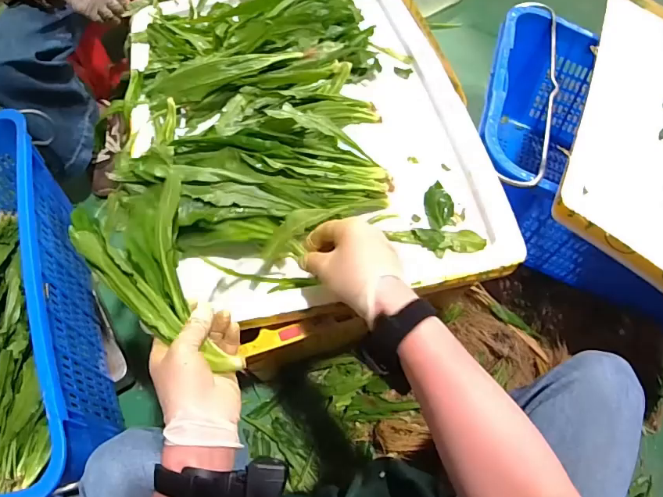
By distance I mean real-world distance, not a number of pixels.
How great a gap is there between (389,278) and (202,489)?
23.4 centimetres

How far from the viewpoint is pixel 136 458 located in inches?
14.23

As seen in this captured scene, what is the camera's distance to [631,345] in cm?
77.2

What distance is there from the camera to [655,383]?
0.818 metres

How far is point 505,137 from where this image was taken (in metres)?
1.024

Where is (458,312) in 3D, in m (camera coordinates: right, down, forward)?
(0.216, 0.103, 0.788)

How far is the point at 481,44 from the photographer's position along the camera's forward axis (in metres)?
1.297

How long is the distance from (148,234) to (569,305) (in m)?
0.783

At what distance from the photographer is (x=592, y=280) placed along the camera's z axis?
831mm

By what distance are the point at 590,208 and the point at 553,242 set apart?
0.219m

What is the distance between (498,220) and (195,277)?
0.360 m

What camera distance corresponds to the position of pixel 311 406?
79.2 centimetres

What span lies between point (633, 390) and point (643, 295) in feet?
1.737

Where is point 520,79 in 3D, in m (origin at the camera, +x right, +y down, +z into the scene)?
(0.421, -0.373, 0.952)

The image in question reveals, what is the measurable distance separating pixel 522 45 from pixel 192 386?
2.967ft

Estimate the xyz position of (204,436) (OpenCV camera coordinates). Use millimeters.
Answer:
(-95, 143, 338)

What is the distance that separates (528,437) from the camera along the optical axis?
0.332m

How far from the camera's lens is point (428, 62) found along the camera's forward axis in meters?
0.668
